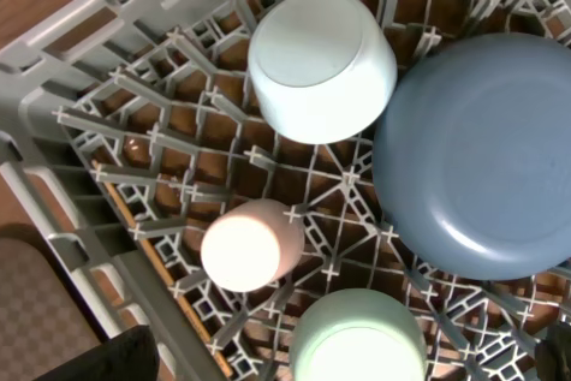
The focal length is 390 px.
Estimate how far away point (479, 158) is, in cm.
27.4
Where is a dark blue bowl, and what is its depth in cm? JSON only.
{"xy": [501, 138], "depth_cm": 27.3}
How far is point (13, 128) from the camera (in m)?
0.31
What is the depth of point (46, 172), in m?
0.32
